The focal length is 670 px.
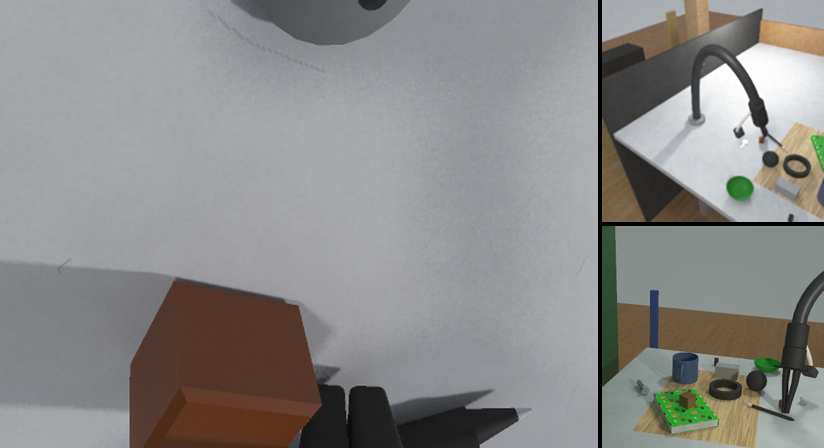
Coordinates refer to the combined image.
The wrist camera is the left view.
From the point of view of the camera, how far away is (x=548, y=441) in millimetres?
183

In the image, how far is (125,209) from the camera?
0.103 metres

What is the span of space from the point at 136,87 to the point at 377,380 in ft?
0.287

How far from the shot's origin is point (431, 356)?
0.145 m

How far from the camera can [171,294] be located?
4.43 inches

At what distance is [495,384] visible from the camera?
6.21 inches

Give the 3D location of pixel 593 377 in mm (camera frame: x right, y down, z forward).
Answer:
(71, 37, 164)

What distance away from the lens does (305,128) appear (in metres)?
0.099

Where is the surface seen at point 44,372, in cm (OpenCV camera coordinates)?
(-4.8, 2.8, 12.6)

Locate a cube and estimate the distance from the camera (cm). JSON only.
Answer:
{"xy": [220, 374], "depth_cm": 10.3}

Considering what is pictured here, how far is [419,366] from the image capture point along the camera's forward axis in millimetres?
147

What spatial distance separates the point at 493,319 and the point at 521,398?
0.119 ft

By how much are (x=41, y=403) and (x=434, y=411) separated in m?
0.088

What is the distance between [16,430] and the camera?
136 millimetres
